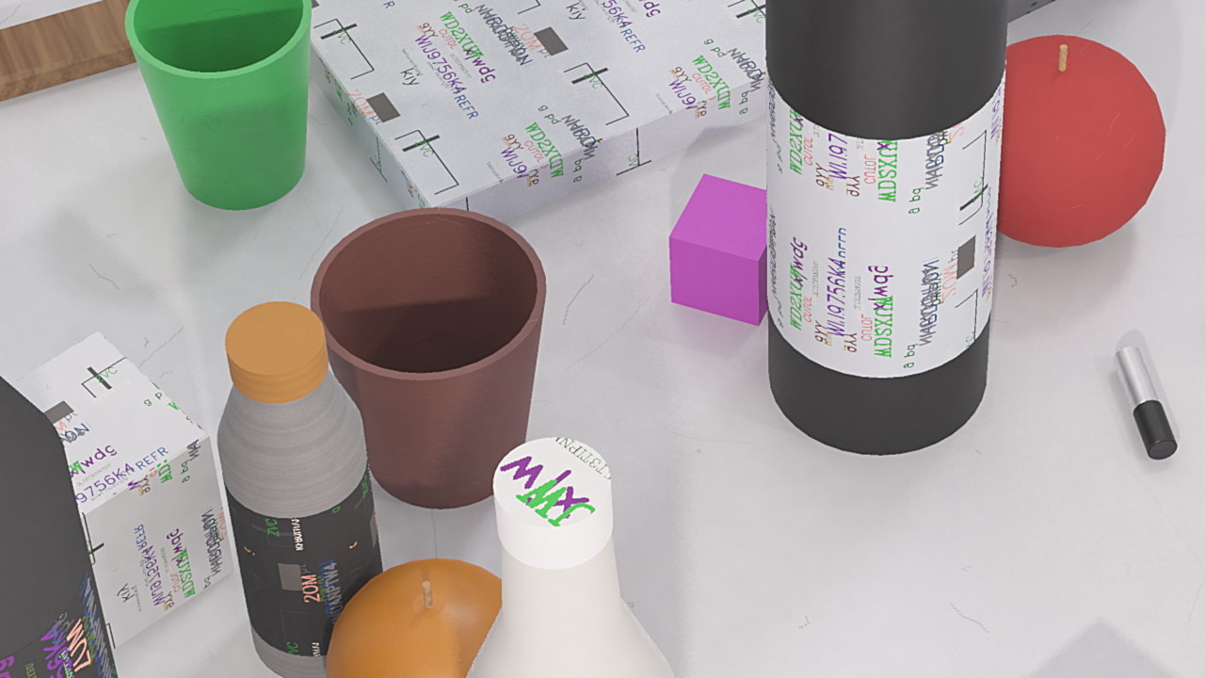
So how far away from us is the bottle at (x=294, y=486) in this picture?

approx. 1.08 m

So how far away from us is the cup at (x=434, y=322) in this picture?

approx. 1.22 m

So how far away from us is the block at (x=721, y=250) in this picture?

approx. 1.23 m

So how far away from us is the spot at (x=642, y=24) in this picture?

approx. 1.33 m

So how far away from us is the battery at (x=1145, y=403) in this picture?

approx. 1.21 m

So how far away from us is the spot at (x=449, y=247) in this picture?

approx. 1.20 m

